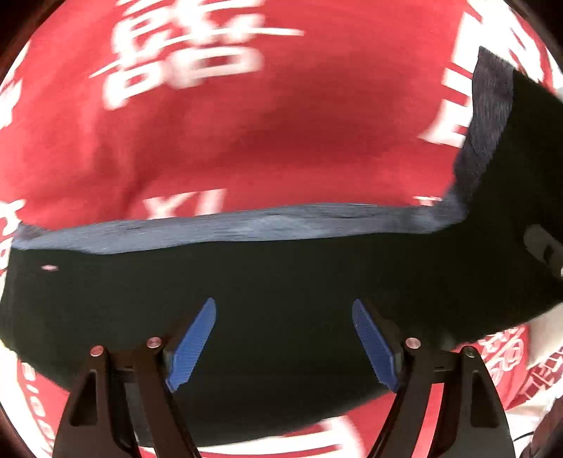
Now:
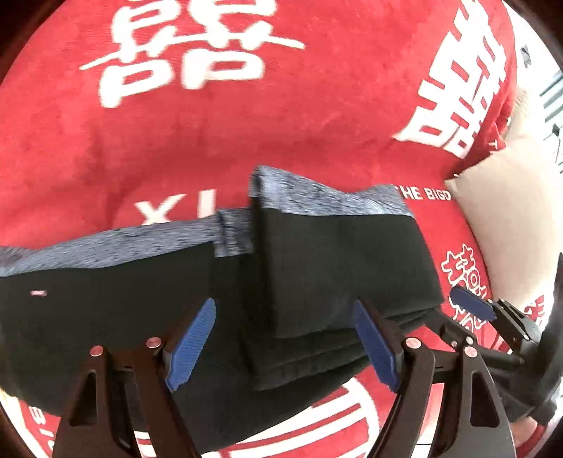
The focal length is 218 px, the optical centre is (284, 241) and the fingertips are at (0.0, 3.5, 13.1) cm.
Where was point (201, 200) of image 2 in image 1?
[210, 199]
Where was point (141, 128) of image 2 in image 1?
[143, 126]
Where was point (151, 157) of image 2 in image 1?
[156, 155]
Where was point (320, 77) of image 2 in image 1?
[323, 66]
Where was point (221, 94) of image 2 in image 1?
[216, 90]
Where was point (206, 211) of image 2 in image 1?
[212, 210]
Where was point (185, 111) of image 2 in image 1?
[184, 108]
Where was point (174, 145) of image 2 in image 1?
[175, 143]
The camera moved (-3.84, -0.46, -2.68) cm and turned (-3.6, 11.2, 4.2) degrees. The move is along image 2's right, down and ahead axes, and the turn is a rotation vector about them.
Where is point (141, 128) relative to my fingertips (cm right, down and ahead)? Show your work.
Match in image 1: (143, 126)
Lens distortion: too large to triangulate
Depth ≈ 14.3 cm
Right of the camera ≈ -12.7 cm
Down from the camera ≈ -10.0 cm
Offset = (right, down, depth) - fingertips = (-12.7, -10.0, 14.3) - (0.0, 3.5, 13.1) = (-12.7, -13.5, 1.2) cm
Between the fingers? no
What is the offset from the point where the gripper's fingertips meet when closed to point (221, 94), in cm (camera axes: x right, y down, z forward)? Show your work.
Match in image 1: (216, 90)
Lens distortion: too large to triangulate
Depth ≈ 14.7 cm
Right of the camera ≈ -5.4 cm
Down from the camera ≈ -12.4 cm
Offset = (right, down, depth) - fingertips = (-5.4, -12.4, 14.7) - (0.0, 3.5, 13.1) = (-5.4, -15.9, 1.6) cm
Between the fingers? no
